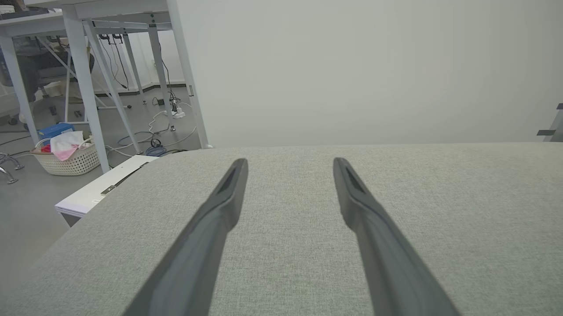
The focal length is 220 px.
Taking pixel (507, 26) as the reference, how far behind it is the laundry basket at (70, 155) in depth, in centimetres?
Approximately 52.0 cm.
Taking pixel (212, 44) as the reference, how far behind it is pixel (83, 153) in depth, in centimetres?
Approximately 48.0 cm.
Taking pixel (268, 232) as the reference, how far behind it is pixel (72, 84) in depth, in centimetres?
Approximately 170.1 cm.
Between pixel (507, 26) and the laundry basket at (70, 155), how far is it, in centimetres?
Approximately 180.2 cm.
